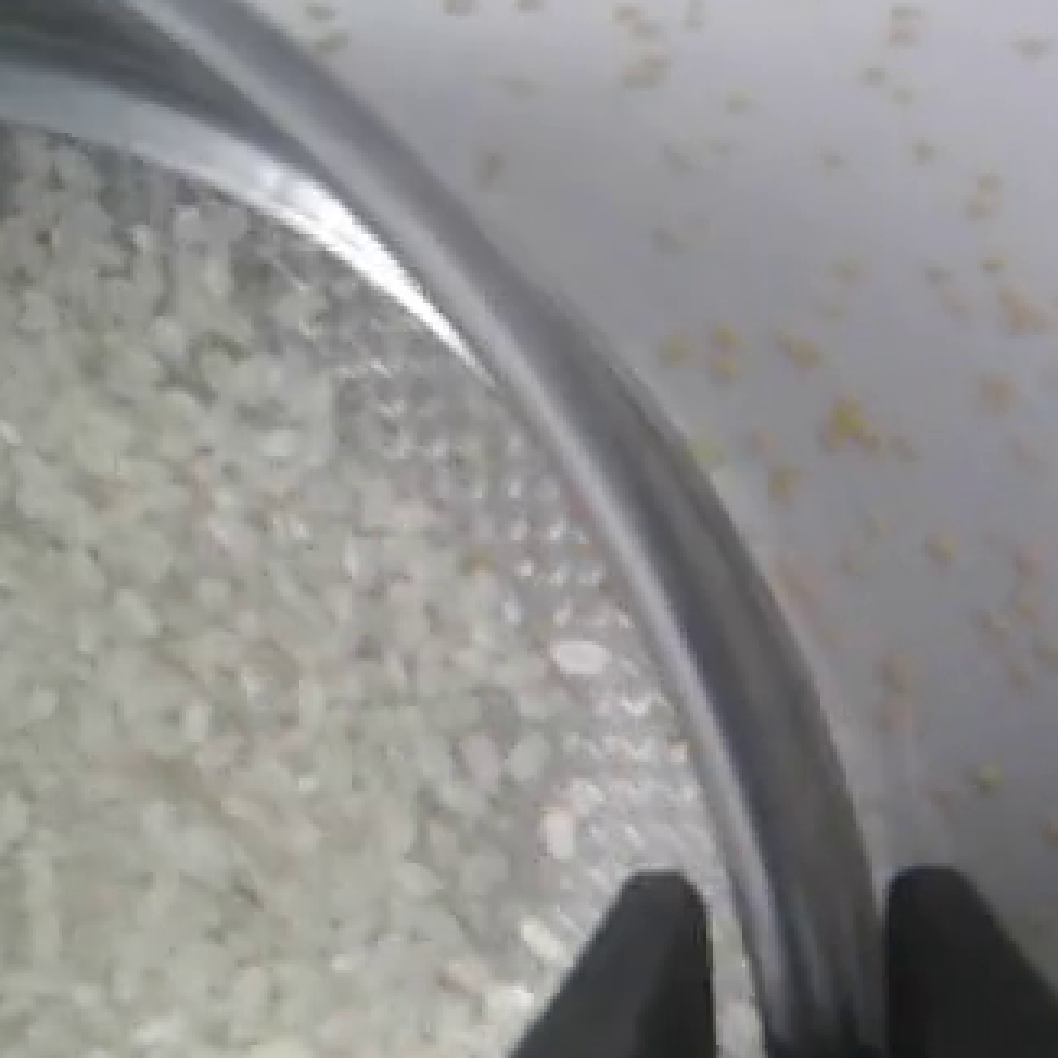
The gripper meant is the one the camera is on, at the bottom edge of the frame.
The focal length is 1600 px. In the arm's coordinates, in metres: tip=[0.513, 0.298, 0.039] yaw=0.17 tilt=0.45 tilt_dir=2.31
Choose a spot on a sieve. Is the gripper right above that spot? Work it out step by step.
Sieve: pixel (4, 21)
Spot straight below the gripper: (808, 984)
Error right in the picture ≈ -0.074 m
Error up in the picture ≈ 0.083 m
Picture right, in the arm's axes = (cos(yaw), sin(yaw)) = (cos(0.17), sin(0.17)) = (0.986, 0.169)
Picture up, in the arm's axes = (-sin(yaw), cos(yaw)) = (-0.169, 0.986)
Move = error right × picture right + error up × picture up = -0.074 × (0.986, 0.169) + 0.083 × (-0.169, 0.986) = (-0.087, 0.069) m
Goal = tip + move = (0.513, 0.298) + (-0.087, 0.069) = (0.426, 0.367) m
Length of the move = √((-0.087)² + 0.069²) = 0.111 m
Lined up (within 0.02 m)? 0.111 ≥ 0.02, so no
